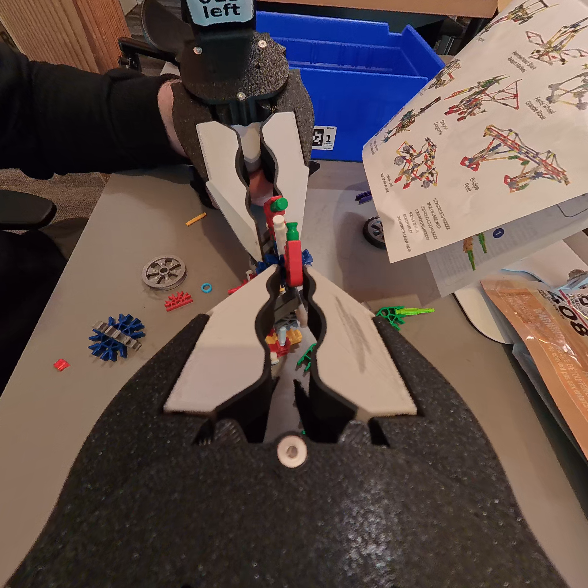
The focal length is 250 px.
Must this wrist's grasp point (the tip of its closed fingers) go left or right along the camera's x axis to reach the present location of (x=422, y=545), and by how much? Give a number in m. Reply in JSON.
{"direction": "right", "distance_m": 0.020}

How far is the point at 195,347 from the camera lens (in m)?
0.081

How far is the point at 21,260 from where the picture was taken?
0.897 feet

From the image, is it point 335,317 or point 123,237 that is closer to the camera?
point 335,317

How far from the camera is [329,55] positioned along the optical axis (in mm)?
399

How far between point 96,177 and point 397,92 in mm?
1804

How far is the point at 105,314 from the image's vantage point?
210mm

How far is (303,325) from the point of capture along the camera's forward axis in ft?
0.496

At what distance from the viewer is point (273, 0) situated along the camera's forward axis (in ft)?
1.771

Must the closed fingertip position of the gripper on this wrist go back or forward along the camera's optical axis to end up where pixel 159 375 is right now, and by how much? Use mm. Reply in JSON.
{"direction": "back", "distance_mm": 81}

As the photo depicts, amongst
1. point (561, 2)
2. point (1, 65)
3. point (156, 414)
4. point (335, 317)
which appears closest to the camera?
point (156, 414)

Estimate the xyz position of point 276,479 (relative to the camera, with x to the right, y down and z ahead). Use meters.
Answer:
(-0.003, 0.036, 0.047)

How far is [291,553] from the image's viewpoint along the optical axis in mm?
39

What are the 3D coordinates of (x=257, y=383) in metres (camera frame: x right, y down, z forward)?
(-0.010, 0.025, 0.069)

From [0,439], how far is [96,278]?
0.422 ft

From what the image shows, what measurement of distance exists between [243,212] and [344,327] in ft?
0.348

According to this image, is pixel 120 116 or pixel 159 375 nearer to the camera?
pixel 159 375

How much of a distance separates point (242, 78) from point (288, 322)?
16.5 cm

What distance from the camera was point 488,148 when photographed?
0.471 feet

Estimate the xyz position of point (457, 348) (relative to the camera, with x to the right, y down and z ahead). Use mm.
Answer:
(142, 48, 214)

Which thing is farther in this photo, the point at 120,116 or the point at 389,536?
the point at 120,116

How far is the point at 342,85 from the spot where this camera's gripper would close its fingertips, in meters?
0.250

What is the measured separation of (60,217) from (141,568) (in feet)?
5.746

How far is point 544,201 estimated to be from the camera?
0.117 meters

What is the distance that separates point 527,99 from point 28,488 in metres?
0.371

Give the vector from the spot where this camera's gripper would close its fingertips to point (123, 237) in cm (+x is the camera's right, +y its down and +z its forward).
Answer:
(-17.7, -4.4, 10.4)

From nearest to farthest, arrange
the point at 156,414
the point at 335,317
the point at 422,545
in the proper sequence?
1. the point at 422,545
2. the point at 156,414
3. the point at 335,317
